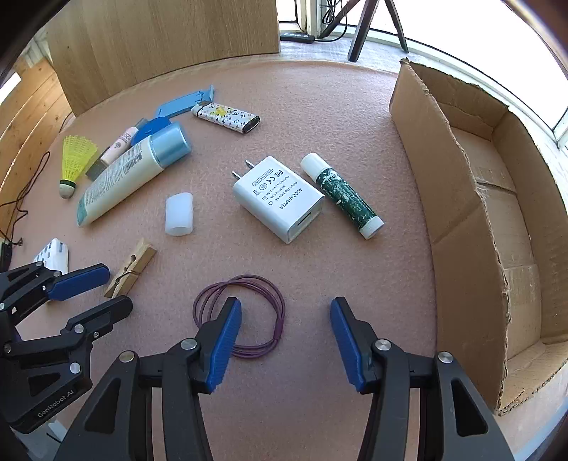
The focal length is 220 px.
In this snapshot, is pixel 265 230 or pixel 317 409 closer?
pixel 317 409

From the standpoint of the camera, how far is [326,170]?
137mm

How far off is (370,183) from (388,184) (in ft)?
0.049

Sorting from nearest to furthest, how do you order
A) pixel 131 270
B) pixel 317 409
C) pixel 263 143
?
1. pixel 317 409
2. pixel 131 270
3. pixel 263 143

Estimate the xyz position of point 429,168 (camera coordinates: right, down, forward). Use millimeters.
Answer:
(97, -52, 117)

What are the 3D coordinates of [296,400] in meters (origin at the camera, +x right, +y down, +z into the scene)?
(0.007, 0.091, 0.106)

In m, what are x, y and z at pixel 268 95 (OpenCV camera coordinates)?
(-0.018, -0.161, 0.195)

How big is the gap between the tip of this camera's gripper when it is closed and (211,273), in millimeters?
53

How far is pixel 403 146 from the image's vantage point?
0.528 ft

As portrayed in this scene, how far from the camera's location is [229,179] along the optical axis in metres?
0.159

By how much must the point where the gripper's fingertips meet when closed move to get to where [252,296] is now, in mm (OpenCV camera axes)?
(-21, -6, 0)

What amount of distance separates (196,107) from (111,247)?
16.3 centimetres

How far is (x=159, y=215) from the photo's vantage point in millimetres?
154

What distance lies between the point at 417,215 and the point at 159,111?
11.83 inches

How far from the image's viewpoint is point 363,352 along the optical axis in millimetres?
71

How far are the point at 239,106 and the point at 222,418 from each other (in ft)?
0.887

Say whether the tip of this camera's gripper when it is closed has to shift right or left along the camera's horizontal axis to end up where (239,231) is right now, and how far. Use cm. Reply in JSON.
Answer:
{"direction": "left", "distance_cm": 3.2}

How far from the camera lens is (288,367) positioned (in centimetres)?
11.4

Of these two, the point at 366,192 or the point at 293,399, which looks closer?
the point at 293,399

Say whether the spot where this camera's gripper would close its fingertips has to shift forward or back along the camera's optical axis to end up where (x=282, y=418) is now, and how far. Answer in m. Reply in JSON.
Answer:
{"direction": "back", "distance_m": 0.027}

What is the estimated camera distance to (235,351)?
0.118 m

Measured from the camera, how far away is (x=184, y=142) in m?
0.152

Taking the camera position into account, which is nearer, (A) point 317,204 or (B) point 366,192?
(A) point 317,204

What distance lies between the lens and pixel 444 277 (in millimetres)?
108

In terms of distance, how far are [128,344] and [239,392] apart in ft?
0.302

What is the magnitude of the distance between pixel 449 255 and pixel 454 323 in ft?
0.132

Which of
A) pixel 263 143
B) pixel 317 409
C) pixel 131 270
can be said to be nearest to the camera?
pixel 317 409
